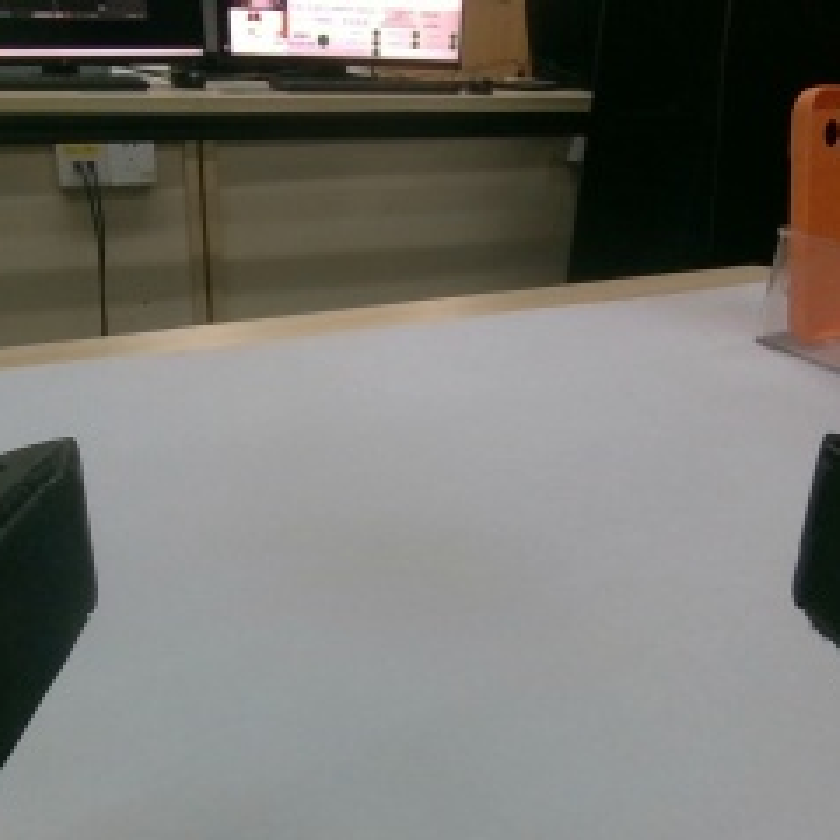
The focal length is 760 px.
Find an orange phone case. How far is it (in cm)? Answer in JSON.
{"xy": [838, 117], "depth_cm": 46.2}
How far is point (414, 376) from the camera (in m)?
0.423
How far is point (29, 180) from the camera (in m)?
1.315
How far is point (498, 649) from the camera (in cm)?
23.4
